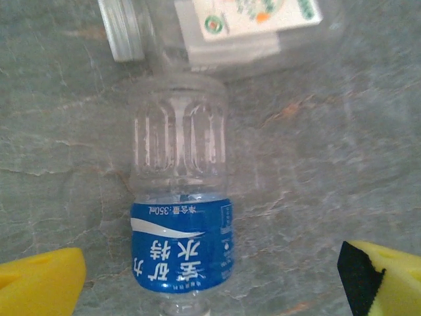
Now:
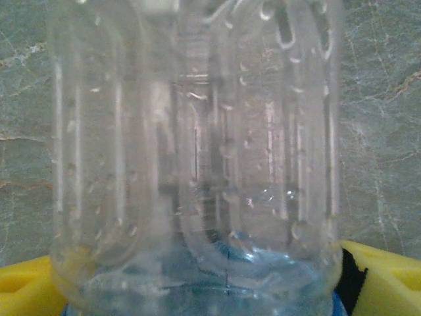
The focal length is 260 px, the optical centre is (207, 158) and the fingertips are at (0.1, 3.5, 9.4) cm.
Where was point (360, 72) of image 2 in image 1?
[246, 116]
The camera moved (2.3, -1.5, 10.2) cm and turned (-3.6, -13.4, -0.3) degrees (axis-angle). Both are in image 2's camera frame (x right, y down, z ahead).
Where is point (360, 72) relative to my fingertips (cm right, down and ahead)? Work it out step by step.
In image 1: (246, 116)
Lens distortion: small
Corrected for the turn = (246, 116) rotated by (3.6, 13.4, 0.3) degrees = (313, 96)
Shift in x = 313 − 360 = -47 px
Pixels from centre = 313 − 207 = 106 px
Depth = (focal length × move right − pixels from centre × move ahead) / shift = (260 × 2.3 − 106 × 10.2) / (-47) = (598 − 1081.2) / (-47) = -483.2 / (-47) = 10.3 cm
Right of the camera = (x − centre x) × depth / focal length = (360 − 207) × 10.3 / 260 = 6.1 cm
Down from the camera = (y − centre y) × depth / focal length = (72 − 158) × 10.3 / 260 = -3.4 cm
From the fingertips = (right, down, depth) − fingertips = (6.1, -3.4, 10.3) − (0.1, 3.5, 9.4) = (6.0, -6.9, 0.9) cm
Between the fingers? no
